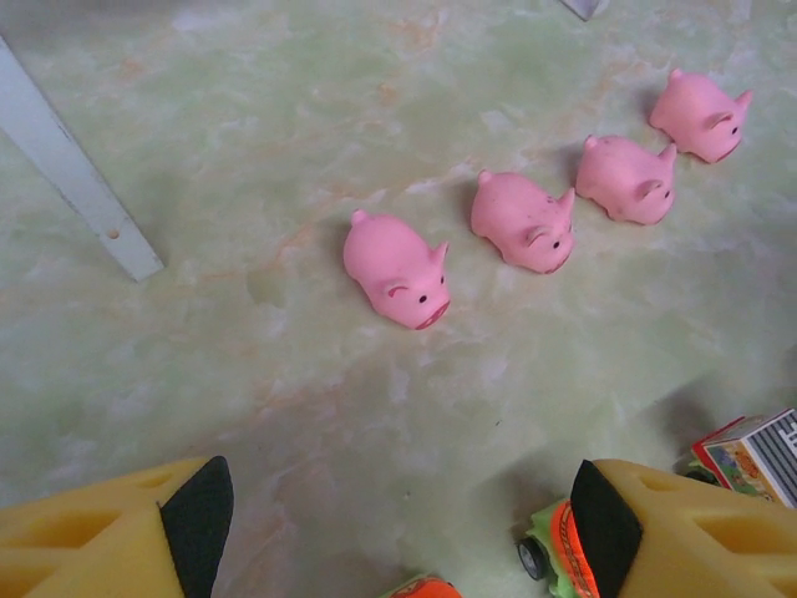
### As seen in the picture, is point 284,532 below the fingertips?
Yes.

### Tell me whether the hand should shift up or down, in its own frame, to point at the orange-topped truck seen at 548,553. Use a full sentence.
In the end effector's frame, pointing straight at the orange-topped truck seen at 548,553 requires the gripper to move down.

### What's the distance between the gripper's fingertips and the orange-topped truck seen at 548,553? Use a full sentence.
The distance from the fingertips to the orange-topped truck seen at 548,553 is 90 mm.

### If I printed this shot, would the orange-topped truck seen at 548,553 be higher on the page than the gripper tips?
No.

